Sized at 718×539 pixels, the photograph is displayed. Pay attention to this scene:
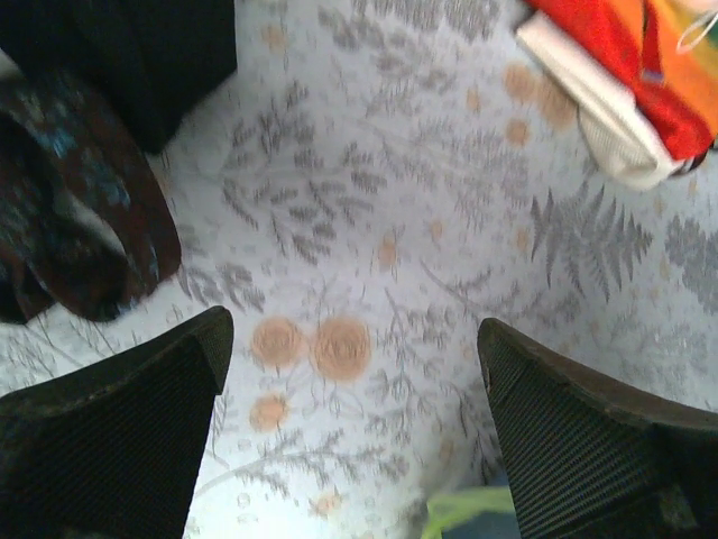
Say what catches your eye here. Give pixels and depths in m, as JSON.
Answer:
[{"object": "flowered desk", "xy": [369, 170], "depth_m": 0.277}]

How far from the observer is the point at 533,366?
0.340 ft

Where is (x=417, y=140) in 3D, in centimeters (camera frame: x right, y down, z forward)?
(4.0, -9.1, 29.3)

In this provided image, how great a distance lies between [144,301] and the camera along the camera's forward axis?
219 millimetres

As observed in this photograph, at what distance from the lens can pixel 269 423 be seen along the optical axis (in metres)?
0.246

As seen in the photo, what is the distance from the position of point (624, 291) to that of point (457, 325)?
189 millimetres

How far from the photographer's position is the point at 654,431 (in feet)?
0.202

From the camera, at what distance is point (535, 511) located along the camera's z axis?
101mm

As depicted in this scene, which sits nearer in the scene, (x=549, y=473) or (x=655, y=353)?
(x=549, y=473)

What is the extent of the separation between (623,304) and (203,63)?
0.379 metres

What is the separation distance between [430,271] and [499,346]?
6.66 inches

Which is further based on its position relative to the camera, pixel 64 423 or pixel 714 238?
pixel 714 238

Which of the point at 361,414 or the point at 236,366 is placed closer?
the point at 236,366

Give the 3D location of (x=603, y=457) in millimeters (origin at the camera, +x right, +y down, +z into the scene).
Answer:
(42, 31, 74)

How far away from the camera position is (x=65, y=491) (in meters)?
0.068

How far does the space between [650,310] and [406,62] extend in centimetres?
31.7

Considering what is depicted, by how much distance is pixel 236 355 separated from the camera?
239 mm

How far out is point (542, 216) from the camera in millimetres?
343
